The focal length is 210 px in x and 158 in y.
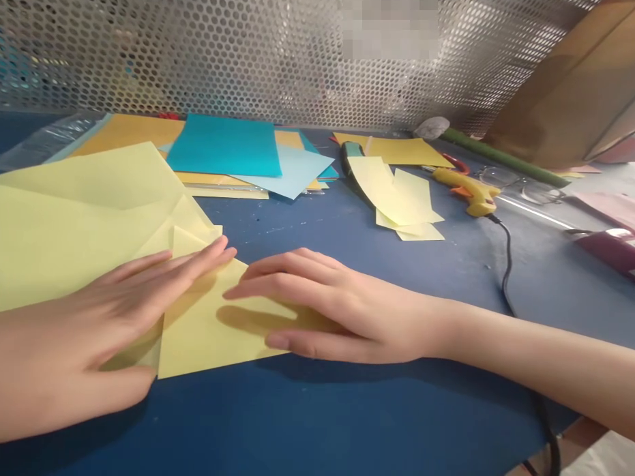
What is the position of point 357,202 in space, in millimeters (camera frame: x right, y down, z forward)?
(50, -61, 291)

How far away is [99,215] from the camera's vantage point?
0.16 m

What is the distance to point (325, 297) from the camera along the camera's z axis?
13.0 cm

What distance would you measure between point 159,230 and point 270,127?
1.080 feet

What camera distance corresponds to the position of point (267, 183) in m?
0.26

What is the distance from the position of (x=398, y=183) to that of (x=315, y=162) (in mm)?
133

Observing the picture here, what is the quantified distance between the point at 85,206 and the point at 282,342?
227mm

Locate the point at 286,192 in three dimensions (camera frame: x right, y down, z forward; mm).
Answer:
(-38, -73, 254)

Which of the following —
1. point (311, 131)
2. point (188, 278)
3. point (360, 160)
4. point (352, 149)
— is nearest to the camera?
point (188, 278)

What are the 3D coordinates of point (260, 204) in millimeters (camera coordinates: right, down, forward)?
(-67, -51, 241)

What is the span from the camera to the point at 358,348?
0.432 ft

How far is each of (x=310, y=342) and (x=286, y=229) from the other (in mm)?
138

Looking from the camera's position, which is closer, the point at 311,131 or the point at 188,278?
the point at 188,278

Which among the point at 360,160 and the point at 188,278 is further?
the point at 360,160

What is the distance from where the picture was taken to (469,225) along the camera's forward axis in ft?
1.07

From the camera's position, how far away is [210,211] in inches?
8.38

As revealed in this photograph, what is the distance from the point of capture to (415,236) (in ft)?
0.90

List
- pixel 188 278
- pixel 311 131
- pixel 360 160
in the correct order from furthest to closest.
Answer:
pixel 311 131 → pixel 360 160 → pixel 188 278

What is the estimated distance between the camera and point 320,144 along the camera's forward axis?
1.281 feet

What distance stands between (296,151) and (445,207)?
24.6 cm

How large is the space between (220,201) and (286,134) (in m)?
0.25

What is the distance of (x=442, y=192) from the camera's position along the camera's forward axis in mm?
375

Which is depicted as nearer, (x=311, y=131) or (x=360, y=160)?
(x=360, y=160)
